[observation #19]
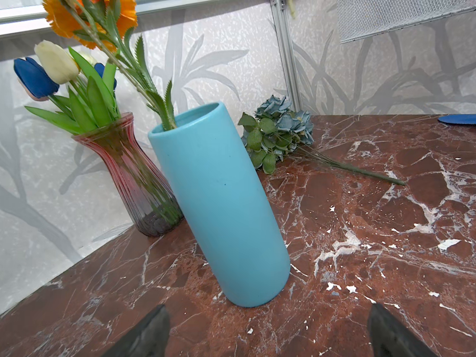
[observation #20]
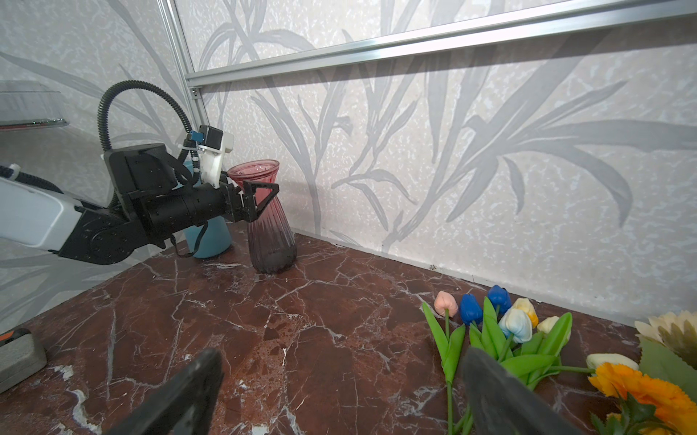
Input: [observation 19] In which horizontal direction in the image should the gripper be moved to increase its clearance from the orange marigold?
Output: right
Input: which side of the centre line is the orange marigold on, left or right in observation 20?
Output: right
